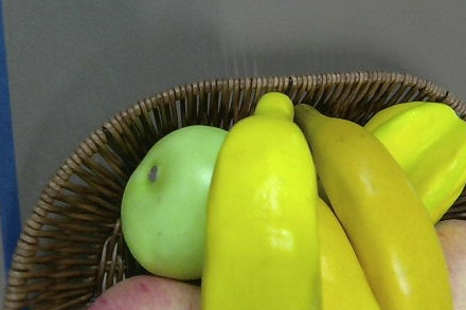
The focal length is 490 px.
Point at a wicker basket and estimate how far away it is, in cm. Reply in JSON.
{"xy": [71, 254], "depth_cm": 24.5}
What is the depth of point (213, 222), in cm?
14.4
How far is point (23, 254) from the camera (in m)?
0.220
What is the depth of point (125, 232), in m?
0.230
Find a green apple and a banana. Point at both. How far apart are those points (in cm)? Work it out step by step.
Green apple: at (163, 206), depth: about 21.9 cm
Banana: at (380, 211), depth: about 20.0 cm
Gap in the image plane: about 9.1 cm
Depth gap = 21.9 - 20.0 = 1.9 cm
Total distance = sqrt(gap in the image plane^2 + depth gap^2) = sqrt(9.1^2 + 1.9^2) = 9.3 cm
